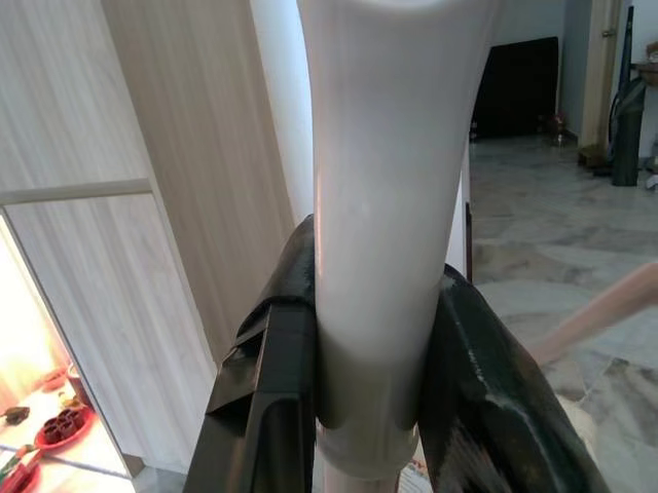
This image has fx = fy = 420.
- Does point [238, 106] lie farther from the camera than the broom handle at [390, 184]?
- Yes
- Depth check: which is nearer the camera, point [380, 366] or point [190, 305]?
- Point [380, 366]
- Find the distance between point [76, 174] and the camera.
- 0.692 m
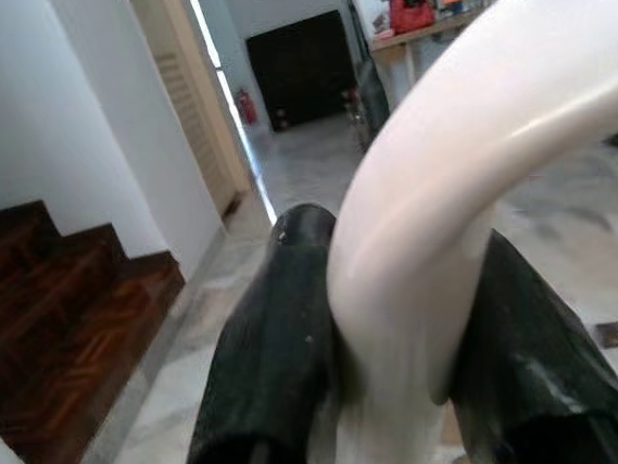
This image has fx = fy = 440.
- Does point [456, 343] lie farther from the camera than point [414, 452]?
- No
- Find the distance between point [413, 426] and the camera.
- 0.077 m
